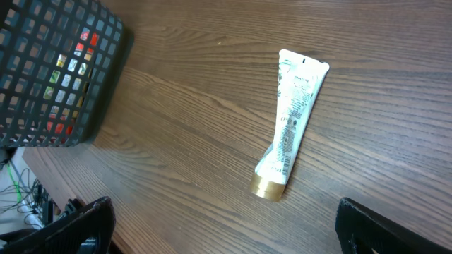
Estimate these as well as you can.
**Where is the white tube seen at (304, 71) relative to my fingertips, in my own frame?**
Head 4.3 in right, 0.3 in up and 9.7 in forward.

